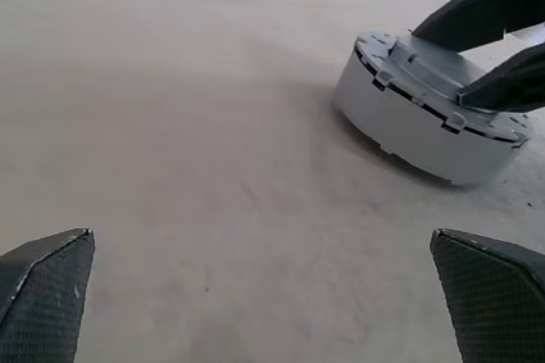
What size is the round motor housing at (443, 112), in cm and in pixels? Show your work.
Physical size: about 8.7 cm
Opposite edges: (346, 64), (518, 150)
Size in the image = sqrt((518 - 346)^2 + (150 - 64)^2) = 192 px
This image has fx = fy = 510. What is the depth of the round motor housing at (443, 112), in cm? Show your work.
Depth = focal length * physical size / size in the image = 510 * 8.7 / 192 = 23.1 cm
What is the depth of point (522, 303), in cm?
7.3
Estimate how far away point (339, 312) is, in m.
0.15
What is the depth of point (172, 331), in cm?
12.7
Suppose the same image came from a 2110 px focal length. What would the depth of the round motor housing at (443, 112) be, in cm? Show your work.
Depth = focal length * physical size / size in the image = 2110 * 8.7 / 192 = 95.6 cm
